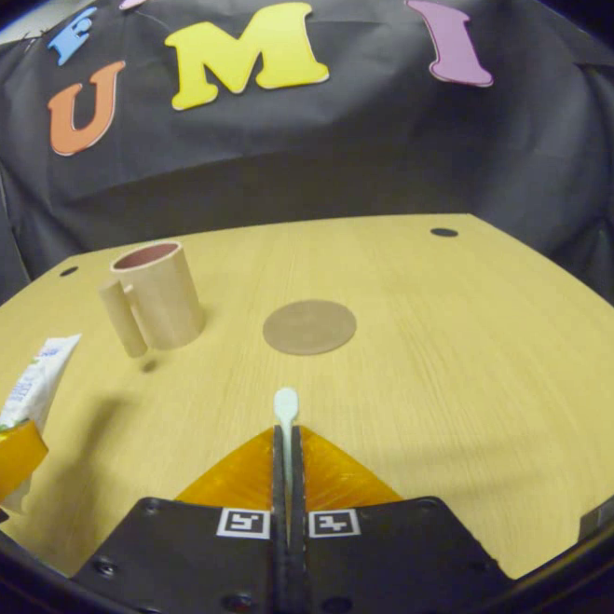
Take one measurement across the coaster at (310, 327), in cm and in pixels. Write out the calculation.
Real size ≈ 9.5 cm
Edge pixels: (263, 327), (356, 327)
Size in the image = 356 - 263 = 93 px
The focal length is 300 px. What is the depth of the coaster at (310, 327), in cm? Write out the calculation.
Distance from the camera = focal length · real size / size in the image = 300 · 9.5 / 93 = 30.6 cm
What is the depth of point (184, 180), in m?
0.604
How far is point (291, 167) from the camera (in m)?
0.572
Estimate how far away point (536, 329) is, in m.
0.241
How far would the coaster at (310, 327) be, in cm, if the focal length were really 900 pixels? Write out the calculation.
Distance from the camera = focal length · real size / size in the image = 900 · 9.5 / 93 = 91.9 cm
